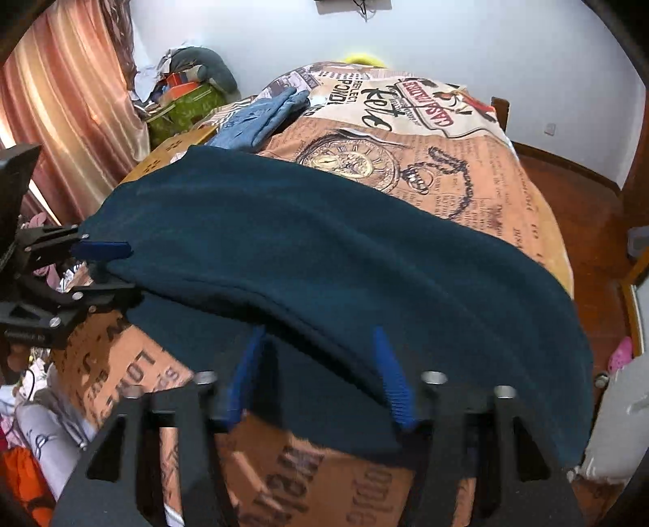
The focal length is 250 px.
The camera sees the spot at [168, 205] at a depth of 23 centimetres.
The z-distance from the camera to the spot at [293, 159] is 30 centimetres.
Seen from the camera, the spot at [301, 63] lies at a depth of 118 centimetres.
The spot at [503, 270] has a depth from the camera of 15 centimetres.
Relative to the camera, the spot at [121, 282] sits at a depth of 15 centimetres.
By my estimate, the spot at [353, 211] is 20 centimetres from the camera.
